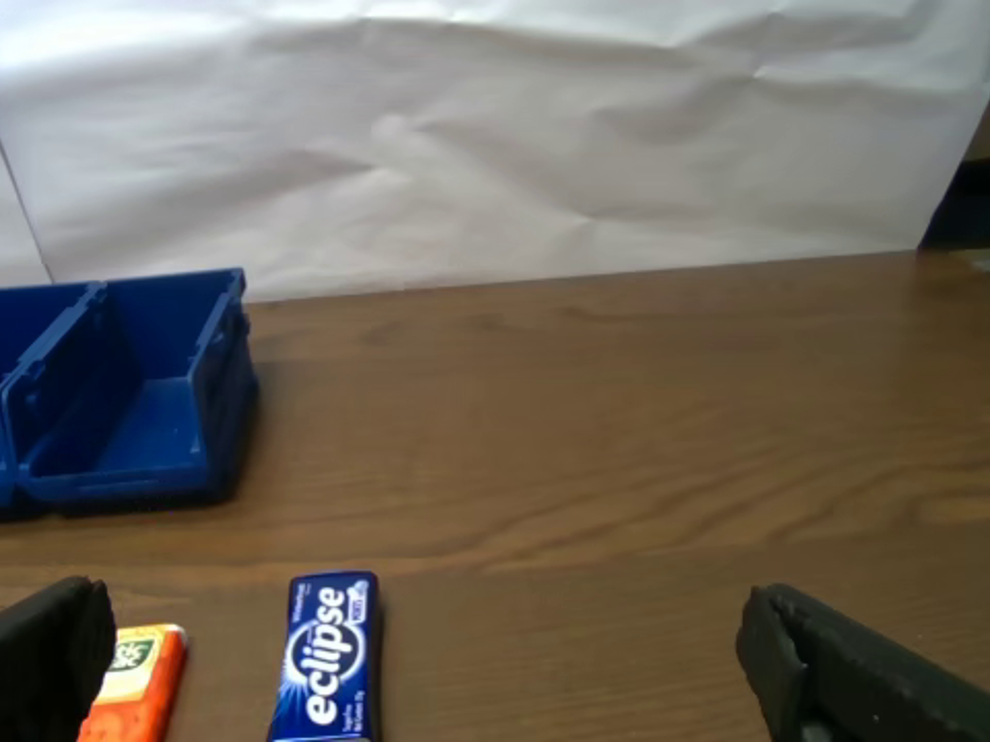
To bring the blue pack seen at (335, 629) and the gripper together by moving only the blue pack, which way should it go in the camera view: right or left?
Right.
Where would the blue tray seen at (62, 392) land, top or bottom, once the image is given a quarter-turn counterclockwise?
Bottom.
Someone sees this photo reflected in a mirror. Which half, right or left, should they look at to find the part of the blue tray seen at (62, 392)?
Right.
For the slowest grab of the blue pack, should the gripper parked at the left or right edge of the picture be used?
Right.
